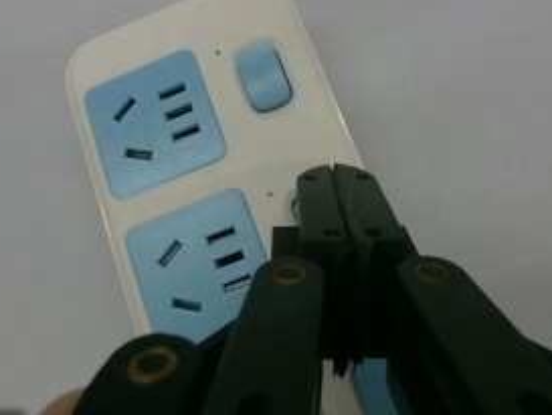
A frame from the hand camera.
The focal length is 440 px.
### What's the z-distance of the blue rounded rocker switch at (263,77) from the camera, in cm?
11.6

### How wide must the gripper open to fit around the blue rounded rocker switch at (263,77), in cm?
1.2

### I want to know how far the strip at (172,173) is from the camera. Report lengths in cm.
11.7

